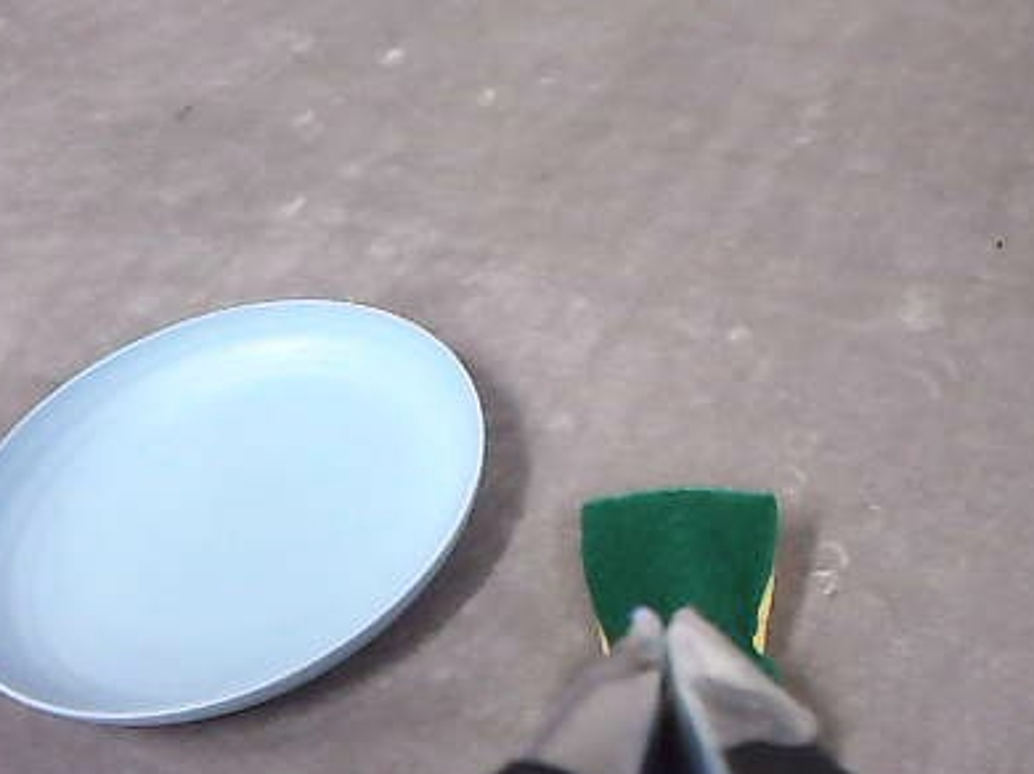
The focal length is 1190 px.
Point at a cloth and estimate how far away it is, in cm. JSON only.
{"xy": [685, 565], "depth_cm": 38.4}
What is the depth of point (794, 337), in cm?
49.8
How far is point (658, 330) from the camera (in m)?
0.512
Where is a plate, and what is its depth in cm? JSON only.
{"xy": [216, 510], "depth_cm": 46.8}
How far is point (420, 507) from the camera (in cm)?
45.3
